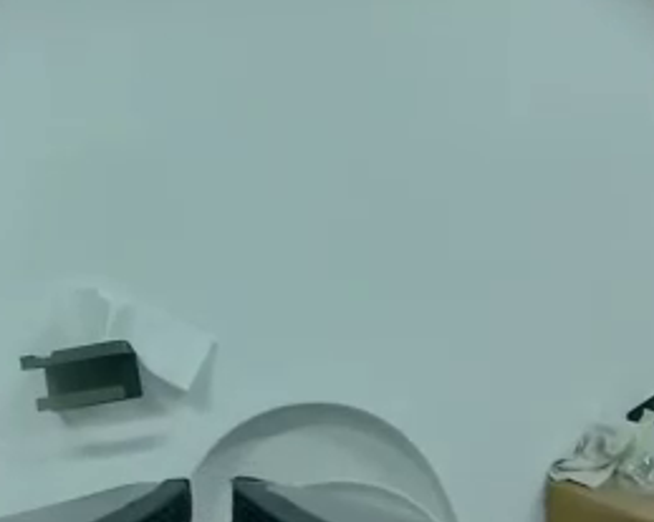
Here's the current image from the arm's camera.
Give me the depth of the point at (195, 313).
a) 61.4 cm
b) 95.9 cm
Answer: a
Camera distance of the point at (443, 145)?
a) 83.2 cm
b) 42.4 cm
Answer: a
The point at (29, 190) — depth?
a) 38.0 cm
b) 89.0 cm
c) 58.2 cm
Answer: c
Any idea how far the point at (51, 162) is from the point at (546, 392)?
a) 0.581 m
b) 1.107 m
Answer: b
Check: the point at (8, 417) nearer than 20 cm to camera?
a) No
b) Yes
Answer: a
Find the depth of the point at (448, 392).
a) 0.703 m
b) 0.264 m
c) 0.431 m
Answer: a
